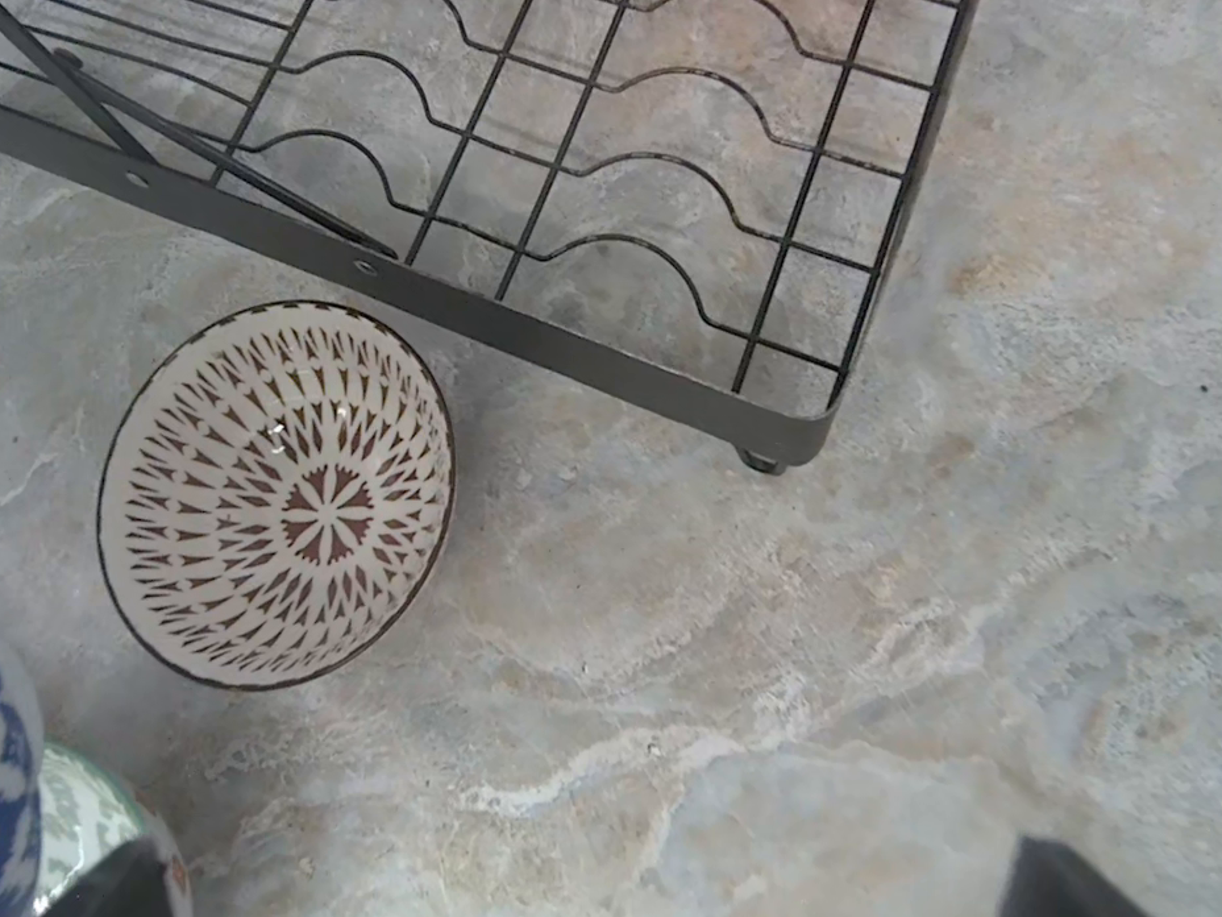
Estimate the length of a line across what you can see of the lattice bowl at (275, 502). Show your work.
Real span ~ 11.0 cm
Edges: (101, 482), (451, 509)
Apparent span = sqrt((451 - 101)**2 + (509 - 482)**2) = 351 px
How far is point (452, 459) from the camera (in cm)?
26.7
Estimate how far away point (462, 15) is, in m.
0.375
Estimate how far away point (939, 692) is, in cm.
28.5
